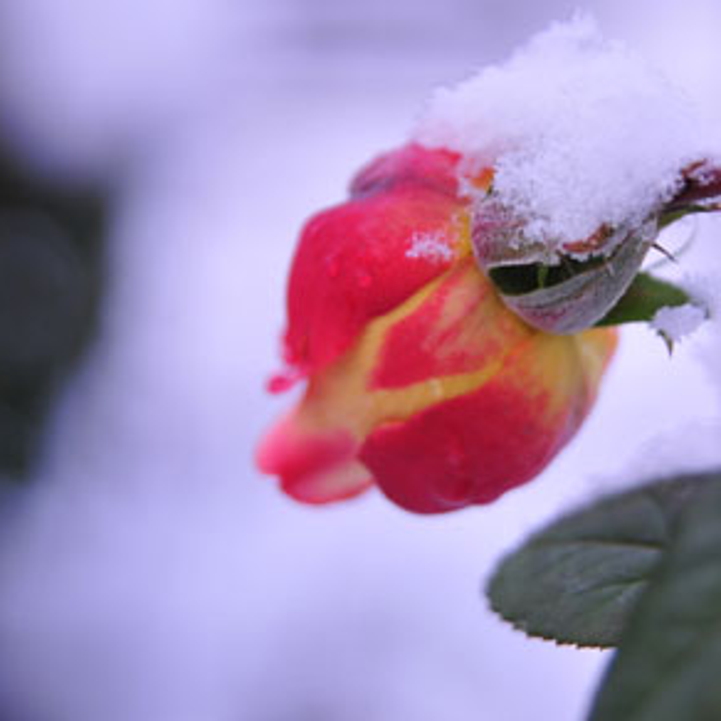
Query: Work out how far the green leaf at 591,564 is from the camera's viewpoint. Report lengths in m. Roughly is fine.
Result: I'd estimate 0.18 meters.
